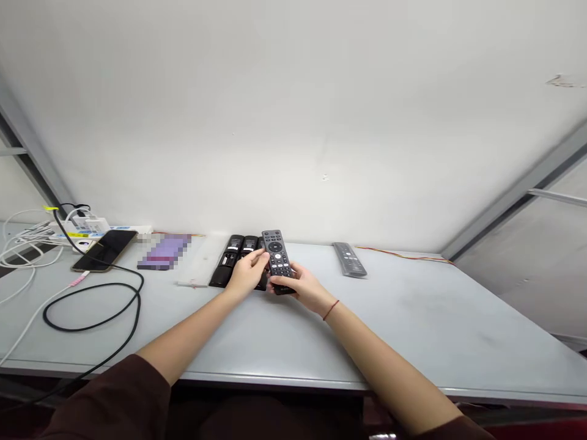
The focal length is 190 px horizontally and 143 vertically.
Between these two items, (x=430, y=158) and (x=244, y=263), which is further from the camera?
(x=430, y=158)

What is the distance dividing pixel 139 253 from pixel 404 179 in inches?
32.74

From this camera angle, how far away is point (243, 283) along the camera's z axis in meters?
0.33

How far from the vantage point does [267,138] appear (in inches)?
23.03

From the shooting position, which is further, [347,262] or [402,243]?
[402,243]

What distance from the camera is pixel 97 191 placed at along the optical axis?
44.1 cm

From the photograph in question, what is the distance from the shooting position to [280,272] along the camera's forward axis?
38.0 centimetres

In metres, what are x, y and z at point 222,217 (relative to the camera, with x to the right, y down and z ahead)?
(-0.219, -0.012, 0.568)

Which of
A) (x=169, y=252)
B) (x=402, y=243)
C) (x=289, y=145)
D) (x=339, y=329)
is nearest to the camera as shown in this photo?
(x=339, y=329)

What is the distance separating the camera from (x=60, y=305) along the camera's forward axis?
0.28 m

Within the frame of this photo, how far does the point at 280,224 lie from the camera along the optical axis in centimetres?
61.4

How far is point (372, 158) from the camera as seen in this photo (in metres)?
0.69

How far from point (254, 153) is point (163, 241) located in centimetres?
42.3

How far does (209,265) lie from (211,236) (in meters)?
0.15

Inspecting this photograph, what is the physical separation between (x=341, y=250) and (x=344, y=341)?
308mm

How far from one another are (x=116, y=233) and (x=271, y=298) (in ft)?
1.67

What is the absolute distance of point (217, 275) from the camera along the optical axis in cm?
41.9

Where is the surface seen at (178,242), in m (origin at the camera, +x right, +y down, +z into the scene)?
(-0.324, 0.086, 0.496)

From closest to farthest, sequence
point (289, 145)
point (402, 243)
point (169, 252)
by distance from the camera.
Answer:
point (169, 252) → point (289, 145) → point (402, 243)

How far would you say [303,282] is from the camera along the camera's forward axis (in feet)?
1.15

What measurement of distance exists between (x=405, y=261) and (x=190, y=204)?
67.1 centimetres

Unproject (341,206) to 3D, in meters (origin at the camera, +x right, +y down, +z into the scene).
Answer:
(0.145, -0.055, 0.656)

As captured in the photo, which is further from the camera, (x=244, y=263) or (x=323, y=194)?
(x=323, y=194)
